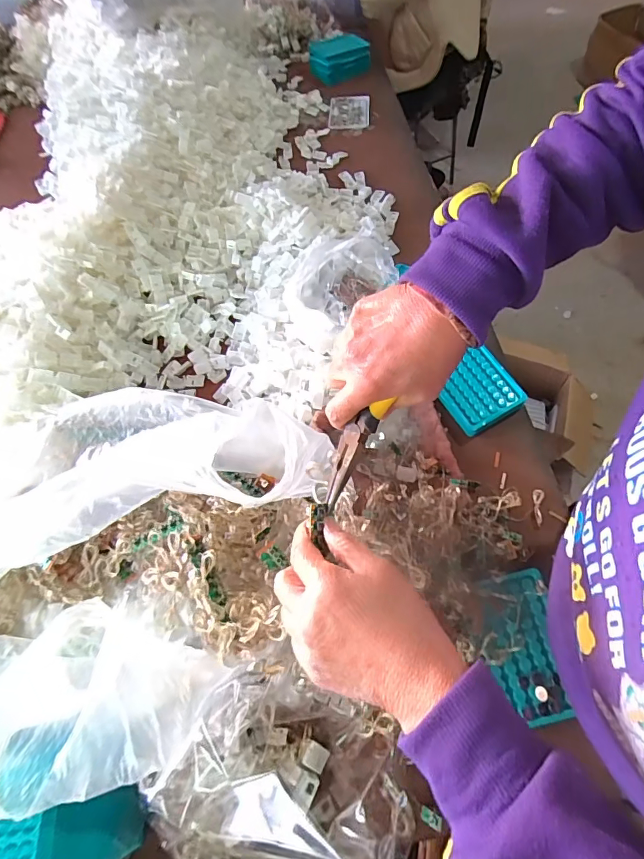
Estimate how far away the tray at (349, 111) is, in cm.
102.5
